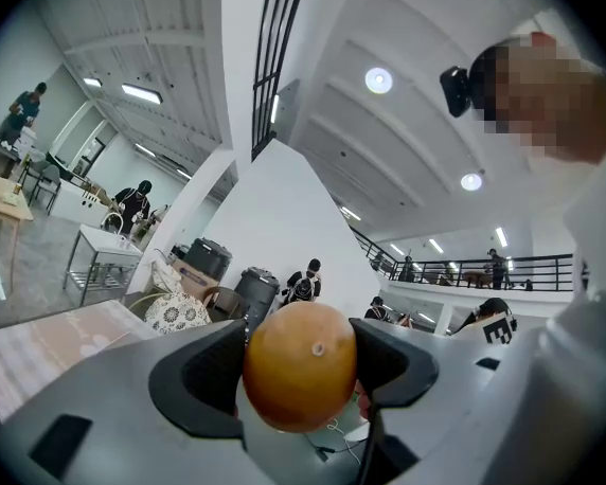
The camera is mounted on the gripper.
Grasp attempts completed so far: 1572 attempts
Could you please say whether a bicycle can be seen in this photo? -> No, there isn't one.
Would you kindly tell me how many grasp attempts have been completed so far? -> So far, 1572 grasp attempts have been completed.
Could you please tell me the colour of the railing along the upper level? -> Black
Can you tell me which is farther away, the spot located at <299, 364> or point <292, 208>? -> point <292, 208>
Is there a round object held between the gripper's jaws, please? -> Yes, there is.
